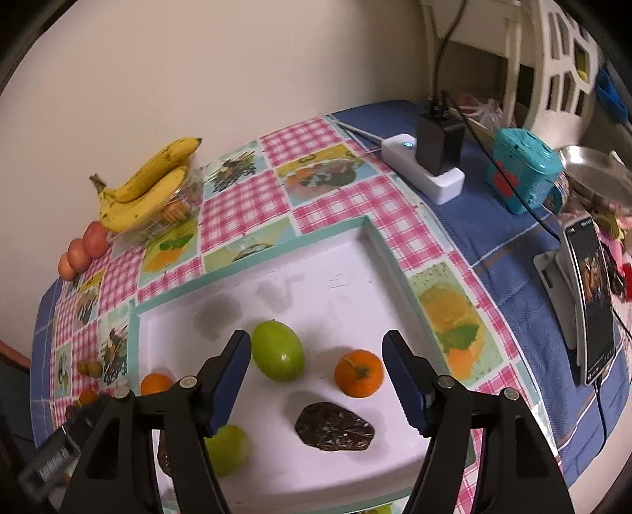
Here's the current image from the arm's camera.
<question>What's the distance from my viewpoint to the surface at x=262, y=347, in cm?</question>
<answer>approximately 17.0 centimeters</answer>
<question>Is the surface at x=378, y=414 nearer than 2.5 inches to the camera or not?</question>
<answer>no</answer>
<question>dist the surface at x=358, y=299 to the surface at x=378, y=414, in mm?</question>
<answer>approximately 100 millimeters</answer>
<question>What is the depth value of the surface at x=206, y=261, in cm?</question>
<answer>approximately 26.7 centimeters</answer>
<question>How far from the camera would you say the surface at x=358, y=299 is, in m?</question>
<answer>approximately 0.210 meters</answer>
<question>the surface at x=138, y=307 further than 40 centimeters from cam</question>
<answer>no</answer>
